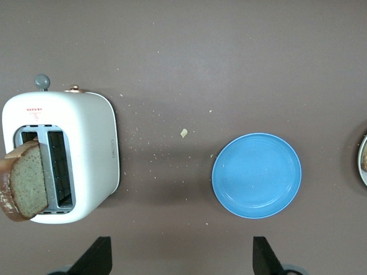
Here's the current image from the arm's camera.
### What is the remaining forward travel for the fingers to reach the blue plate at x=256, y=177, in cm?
The fingertips would come level with the blue plate at x=256, y=177 after a forward move of 38.5 centimetres.

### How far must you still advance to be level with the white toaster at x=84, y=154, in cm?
The forward distance from the fingertips along the tool axis to the white toaster at x=84, y=154 is 22.8 centimetres.

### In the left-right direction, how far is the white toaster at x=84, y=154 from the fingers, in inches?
The lateral move that lines the hand up with the white toaster at x=84, y=154 is 6.9 inches left.

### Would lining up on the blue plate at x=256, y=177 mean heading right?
Yes.

